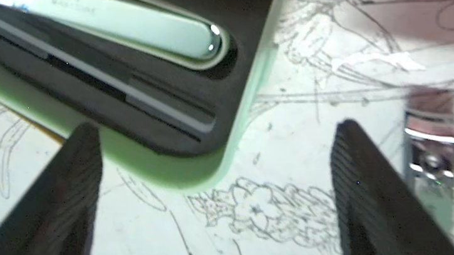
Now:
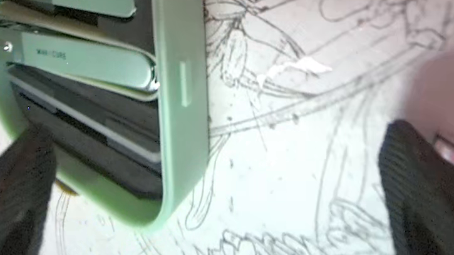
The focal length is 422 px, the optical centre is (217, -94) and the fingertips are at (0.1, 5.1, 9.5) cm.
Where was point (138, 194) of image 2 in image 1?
[159, 150]
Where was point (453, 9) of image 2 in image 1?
out of view
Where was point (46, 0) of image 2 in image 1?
out of view
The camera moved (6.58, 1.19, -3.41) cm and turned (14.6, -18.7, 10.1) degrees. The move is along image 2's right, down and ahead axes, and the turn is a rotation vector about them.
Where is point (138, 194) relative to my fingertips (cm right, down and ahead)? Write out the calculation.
Same point in image 1: (159, 150)
Lens distortion: small
With the camera's turn undone = (159, 150) rotated by (-14.6, 18.7, -10.1) degrees = (367, 328)
Parallax in x = 367 - 138 = 229 px
Pixels from centre = 367 - 217 = 150 px
Depth = (focal length * move right - pixels from centre * move ahead) / parallax = (422 * 6.58 - 150 * (-3.41)) / 229 = (2776.76 - (-511.5)) / 229 = 3288.26 / 229 = 14.4 cm
Right of the camera: about -2.7 cm
Down from the camera: about 9.2 cm
From the fingertips = (right, down, depth) - fingertips = (-2.7, 9.2, 14.4) - (0.1, 5.1, 9.5) = (-2.8, 4.1, 4.9) cm
Between the fingers? no
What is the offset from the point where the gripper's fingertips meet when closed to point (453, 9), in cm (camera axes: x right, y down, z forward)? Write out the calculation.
Same point in image 1: out of view, so can't triangulate
Depth: about 9.2 cm
Right of the camera = (x - centre x) * depth / focal length = (453 - 217) * 9.2 / 422 = 5.1 cm
Down from the camera = (y - centre y) * depth / focal length = (9 - (-94)) * 9.2 / 422 = 2.2 cm
From the fingertips = (right, down, depth) - fingertips = (5.1, 2.2, 9.2) - (0.1, 5.1, 9.5) = (5.0, -2.9, -0.3) cm
Between the fingers? no
